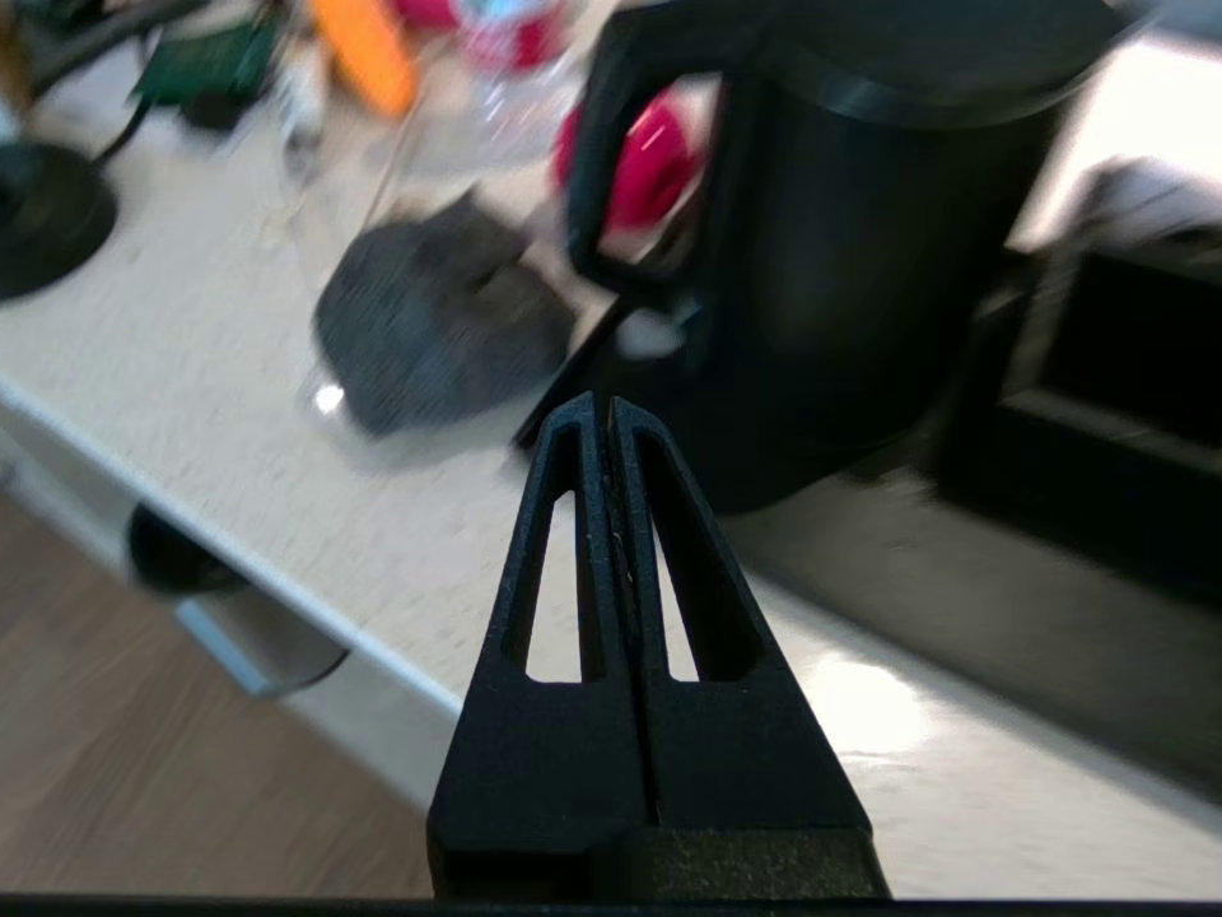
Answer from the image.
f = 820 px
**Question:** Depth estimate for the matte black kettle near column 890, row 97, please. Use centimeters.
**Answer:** 24.2 centimeters

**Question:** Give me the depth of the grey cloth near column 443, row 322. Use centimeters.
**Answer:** 37.8 centimeters

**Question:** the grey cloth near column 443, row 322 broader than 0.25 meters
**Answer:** no

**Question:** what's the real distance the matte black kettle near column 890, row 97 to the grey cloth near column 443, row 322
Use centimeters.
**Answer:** 20.5 centimeters

